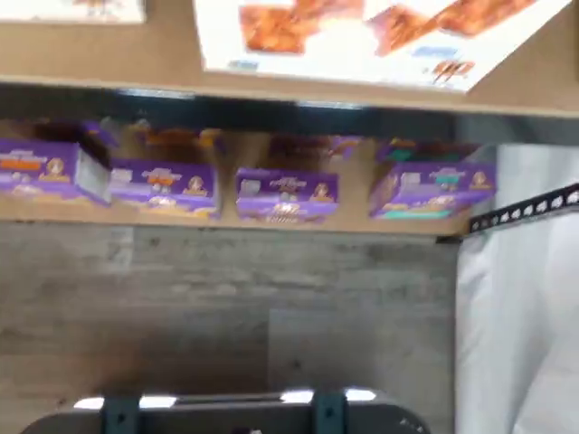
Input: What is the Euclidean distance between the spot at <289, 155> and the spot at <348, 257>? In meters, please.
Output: The distance is about 0.220 metres.
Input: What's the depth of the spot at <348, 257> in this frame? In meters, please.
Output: It's about 1.010 metres away.
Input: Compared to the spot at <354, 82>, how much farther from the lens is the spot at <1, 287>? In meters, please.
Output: Looks like 0.662 metres.
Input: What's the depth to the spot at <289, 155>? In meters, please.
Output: 0.943 metres or so.
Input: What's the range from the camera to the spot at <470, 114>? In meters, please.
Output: That's 0.312 metres.
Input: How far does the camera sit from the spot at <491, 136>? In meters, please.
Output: 0.346 metres from the camera.
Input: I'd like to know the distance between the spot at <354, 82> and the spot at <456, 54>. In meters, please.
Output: The distance is about 0.057 metres.
